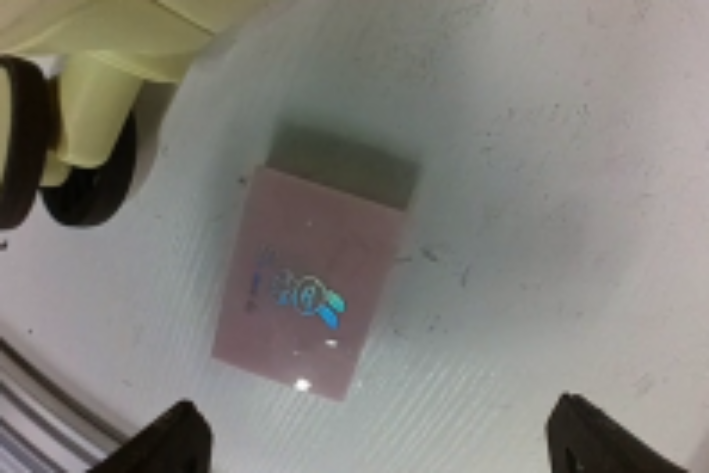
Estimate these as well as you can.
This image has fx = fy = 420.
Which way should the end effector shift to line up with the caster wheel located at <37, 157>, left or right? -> left
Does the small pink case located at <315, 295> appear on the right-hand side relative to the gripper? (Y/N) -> N
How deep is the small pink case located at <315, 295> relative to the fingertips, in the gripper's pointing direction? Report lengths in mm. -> 48 millimetres
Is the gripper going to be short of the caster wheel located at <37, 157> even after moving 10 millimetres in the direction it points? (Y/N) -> Y
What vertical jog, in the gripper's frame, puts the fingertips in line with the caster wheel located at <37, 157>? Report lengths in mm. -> up 64 millimetres
